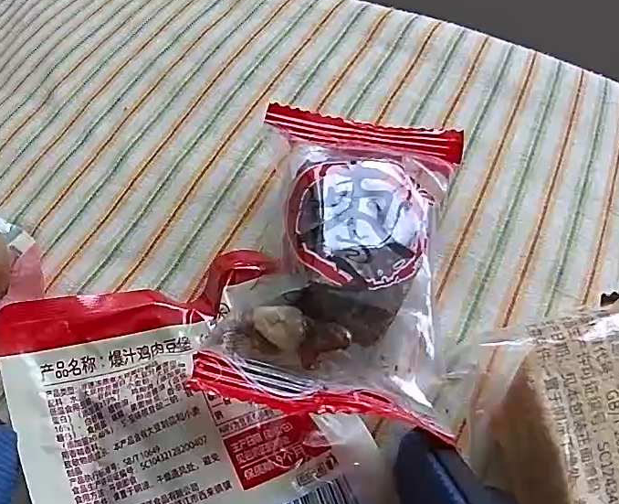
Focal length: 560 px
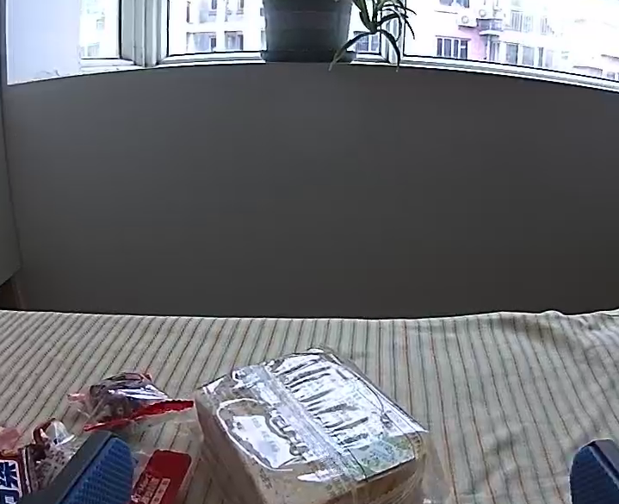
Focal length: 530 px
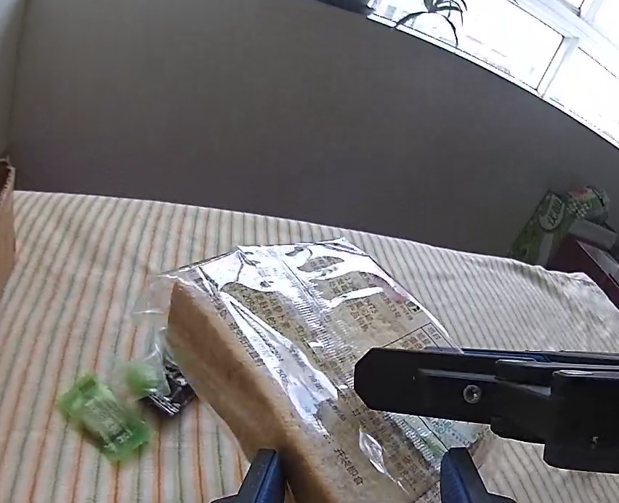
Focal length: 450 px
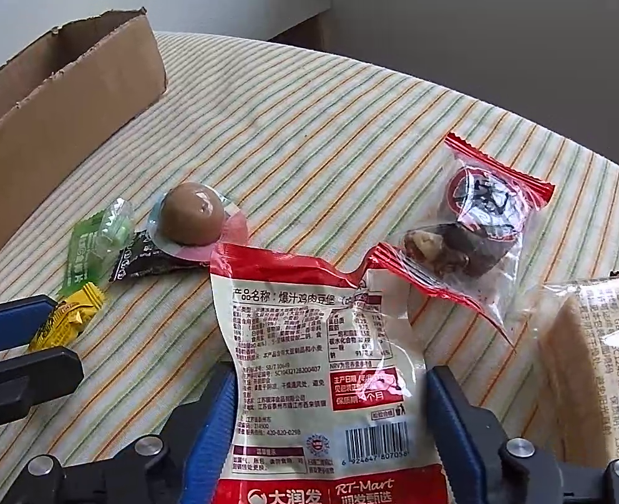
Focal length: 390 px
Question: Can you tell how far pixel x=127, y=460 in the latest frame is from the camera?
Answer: ~2.7 inches

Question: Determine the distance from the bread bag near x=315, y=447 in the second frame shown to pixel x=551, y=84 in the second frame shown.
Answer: ~27.9 inches

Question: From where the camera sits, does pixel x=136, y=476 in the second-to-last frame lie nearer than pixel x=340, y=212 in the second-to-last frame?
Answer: yes

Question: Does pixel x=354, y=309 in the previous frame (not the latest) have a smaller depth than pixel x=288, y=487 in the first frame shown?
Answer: no

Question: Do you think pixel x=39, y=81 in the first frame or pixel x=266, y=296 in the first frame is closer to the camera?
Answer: pixel x=266, y=296 in the first frame

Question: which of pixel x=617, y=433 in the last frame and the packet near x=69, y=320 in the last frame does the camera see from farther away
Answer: the packet near x=69, y=320 in the last frame

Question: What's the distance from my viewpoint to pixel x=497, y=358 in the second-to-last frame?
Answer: ~4.1 inches

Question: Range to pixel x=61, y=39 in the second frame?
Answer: ~35.6 inches

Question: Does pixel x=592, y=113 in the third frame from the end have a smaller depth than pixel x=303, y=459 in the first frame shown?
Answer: no

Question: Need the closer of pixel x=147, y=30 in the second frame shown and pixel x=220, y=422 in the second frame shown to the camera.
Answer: pixel x=220, y=422 in the second frame shown

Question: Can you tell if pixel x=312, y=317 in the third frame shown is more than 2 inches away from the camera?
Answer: yes

